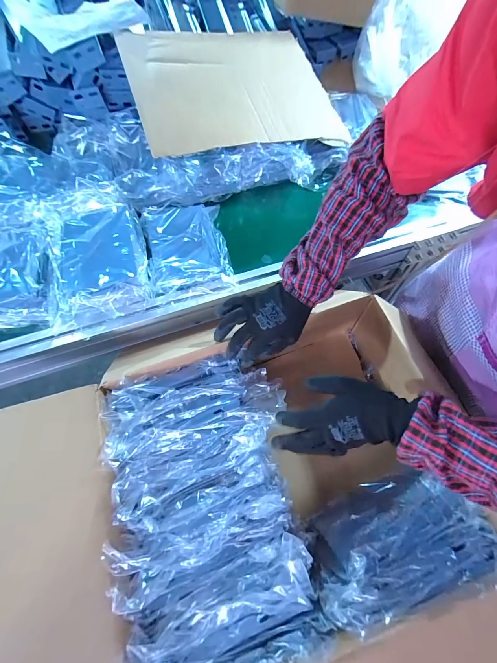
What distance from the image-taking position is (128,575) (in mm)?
335

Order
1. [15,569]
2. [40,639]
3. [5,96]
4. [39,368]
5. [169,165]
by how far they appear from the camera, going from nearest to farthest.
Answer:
[40,639]
[15,569]
[39,368]
[169,165]
[5,96]

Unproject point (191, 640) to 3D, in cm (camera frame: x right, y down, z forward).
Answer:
(-6.3, 34.1, 32.2)

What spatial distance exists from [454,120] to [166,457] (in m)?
0.466

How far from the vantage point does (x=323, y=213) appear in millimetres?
383

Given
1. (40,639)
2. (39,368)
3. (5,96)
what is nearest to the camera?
(40,639)

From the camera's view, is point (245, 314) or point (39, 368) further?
point (39, 368)

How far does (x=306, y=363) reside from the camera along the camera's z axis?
1.928ft

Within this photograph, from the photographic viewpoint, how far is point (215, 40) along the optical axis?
675mm

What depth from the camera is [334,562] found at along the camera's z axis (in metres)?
0.379

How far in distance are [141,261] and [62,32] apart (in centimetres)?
64.2

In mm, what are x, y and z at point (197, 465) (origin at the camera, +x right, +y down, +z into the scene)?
(-69, 183, 401)

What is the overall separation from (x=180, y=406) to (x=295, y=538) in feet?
0.751

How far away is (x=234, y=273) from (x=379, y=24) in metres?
0.752

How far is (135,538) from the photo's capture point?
1.185 ft

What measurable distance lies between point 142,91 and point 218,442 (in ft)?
2.541

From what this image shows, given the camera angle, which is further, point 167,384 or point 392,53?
point 392,53

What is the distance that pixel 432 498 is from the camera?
1.301ft

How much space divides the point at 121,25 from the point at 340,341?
925mm

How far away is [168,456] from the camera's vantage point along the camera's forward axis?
1.331 ft

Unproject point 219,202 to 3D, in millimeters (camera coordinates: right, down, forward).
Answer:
(-64, -290, 656)

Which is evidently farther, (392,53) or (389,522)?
(392,53)

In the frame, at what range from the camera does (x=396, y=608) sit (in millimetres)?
323
